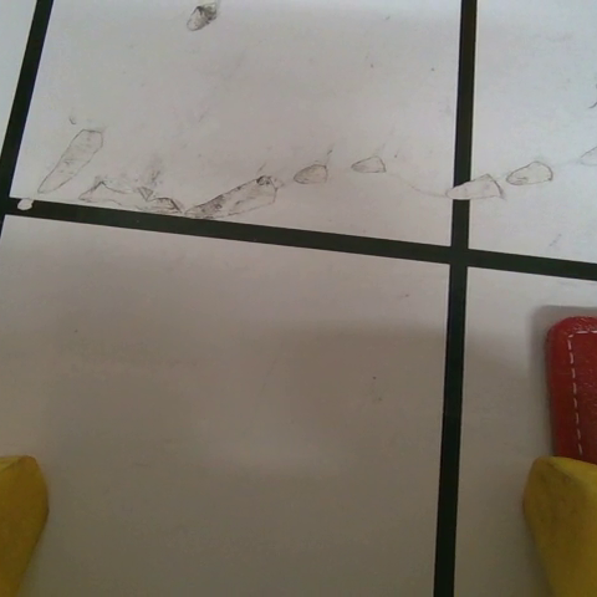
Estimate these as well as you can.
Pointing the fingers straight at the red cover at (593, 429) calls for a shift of 6 cm right and 1 cm up.
